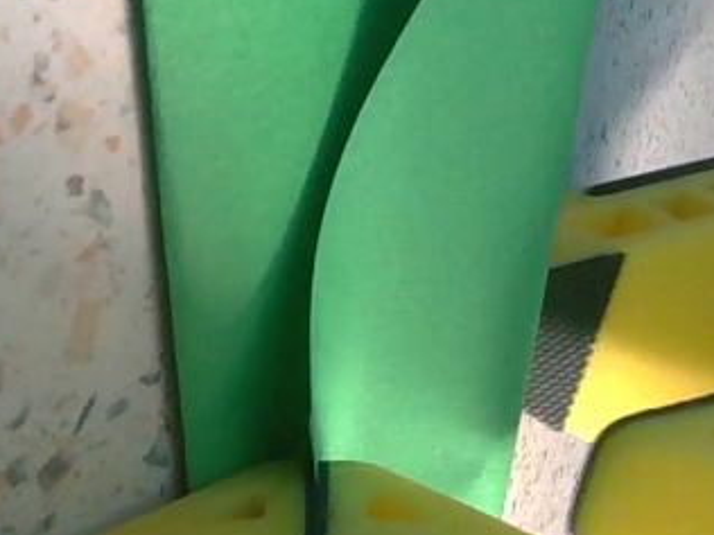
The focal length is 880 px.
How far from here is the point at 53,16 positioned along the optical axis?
58 millimetres

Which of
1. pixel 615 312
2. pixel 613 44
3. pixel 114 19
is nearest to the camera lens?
pixel 114 19

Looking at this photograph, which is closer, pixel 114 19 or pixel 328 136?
pixel 114 19

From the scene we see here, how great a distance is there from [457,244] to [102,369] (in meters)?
0.044

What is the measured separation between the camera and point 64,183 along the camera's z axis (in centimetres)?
6.3

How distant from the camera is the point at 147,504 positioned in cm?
8.2

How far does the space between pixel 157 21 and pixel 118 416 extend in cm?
3.3

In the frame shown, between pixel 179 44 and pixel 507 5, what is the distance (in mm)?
41

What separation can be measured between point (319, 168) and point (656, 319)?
0.072 metres

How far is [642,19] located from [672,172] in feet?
0.190

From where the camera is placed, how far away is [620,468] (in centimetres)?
9.2

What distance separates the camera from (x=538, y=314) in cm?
11.8

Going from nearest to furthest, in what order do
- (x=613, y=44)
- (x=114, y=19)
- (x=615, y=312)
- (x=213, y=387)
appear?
1. (x=114, y=19)
2. (x=213, y=387)
3. (x=615, y=312)
4. (x=613, y=44)

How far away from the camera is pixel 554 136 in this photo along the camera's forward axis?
104mm

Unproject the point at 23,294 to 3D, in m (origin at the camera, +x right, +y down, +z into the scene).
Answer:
(-0.024, 0.002, 0.063)

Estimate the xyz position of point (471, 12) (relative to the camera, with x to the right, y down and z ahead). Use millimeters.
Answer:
(12, -27, 91)

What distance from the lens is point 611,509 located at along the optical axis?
9.4 centimetres

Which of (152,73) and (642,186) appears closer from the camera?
(152,73)

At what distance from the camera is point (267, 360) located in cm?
8.7

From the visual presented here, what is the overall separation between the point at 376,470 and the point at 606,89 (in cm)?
12.1

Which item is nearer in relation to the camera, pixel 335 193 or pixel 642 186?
pixel 335 193

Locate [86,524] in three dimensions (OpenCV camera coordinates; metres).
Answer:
(-0.023, 0.022, 0.076)

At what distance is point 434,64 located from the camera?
0.295 ft
